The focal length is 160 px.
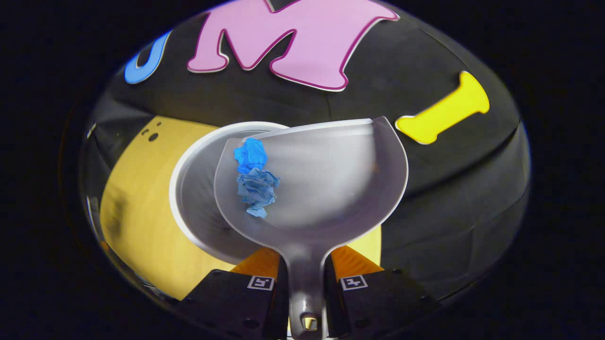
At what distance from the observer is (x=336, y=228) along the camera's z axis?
129mm

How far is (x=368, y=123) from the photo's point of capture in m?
0.149

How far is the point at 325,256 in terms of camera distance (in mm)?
98

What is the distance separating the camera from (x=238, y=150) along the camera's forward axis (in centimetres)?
16.6

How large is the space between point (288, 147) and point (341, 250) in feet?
0.417

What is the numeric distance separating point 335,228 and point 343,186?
48 millimetres

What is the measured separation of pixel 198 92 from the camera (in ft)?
0.811

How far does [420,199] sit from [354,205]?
0.683 m

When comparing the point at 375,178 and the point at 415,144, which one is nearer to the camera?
the point at 375,178

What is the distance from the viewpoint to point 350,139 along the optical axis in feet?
0.502

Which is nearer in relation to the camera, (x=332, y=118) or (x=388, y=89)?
(x=388, y=89)

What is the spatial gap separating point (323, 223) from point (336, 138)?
3.96 inches

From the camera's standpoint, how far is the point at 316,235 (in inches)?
4.98

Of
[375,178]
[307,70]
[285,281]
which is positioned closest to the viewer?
[285,281]

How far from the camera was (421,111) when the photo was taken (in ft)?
0.762

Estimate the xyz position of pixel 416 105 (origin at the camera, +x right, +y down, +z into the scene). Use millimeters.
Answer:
(243, -167, 224)

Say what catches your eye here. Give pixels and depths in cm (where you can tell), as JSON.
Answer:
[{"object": "white garbage bin", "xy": [191, 198]}, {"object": "grey dustpan", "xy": [326, 179], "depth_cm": 15.2}]

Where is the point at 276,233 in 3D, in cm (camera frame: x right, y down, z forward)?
(-2.5, 6.4, 13.1)
